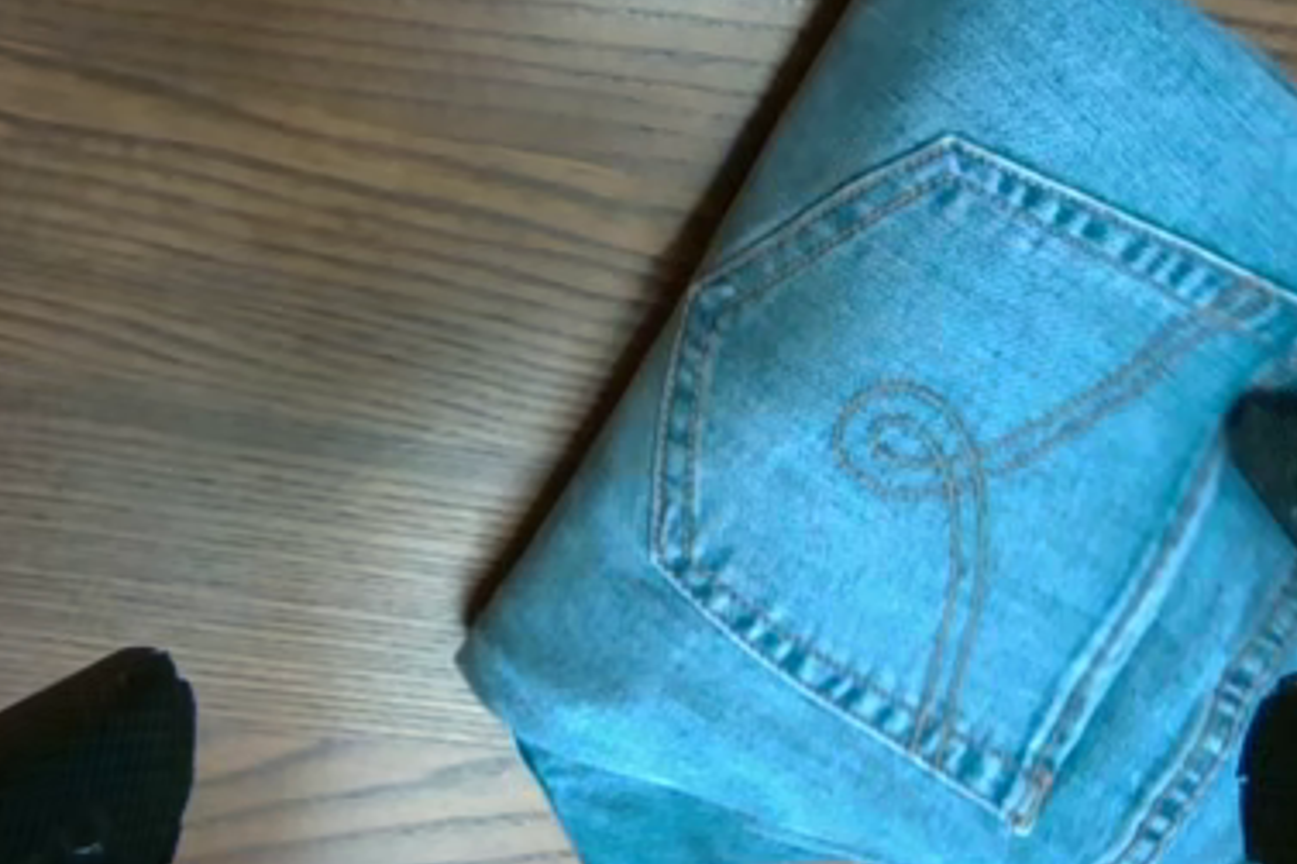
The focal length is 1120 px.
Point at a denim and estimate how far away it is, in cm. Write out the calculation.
Position in the image: (903, 614)
Opposite edges: (817, 862), (1289, 82)
Span in the image = sqrt((1289 - 817)^2 + (862 - 82)^2) = 912 px
True span: about 20.9 cm
Distance = focal length * true span / span in the image = 1120 * 20.9 / 912 = 25.7 cm
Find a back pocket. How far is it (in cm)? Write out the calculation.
Position in the image: (971, 356)
Opposite edges: (782, 673), (1091, 196)
Span in the image = sqrt((1091 - 782)^2 + (673 - 196)^2) = 568 px
True span: about 12.2 cm
Distance = focal length * true span / span in the image = 1120 * 12.2 / 568 = 24.1 cm
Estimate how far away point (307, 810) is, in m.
0.300
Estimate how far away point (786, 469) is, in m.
0.234
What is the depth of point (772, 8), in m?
0.248
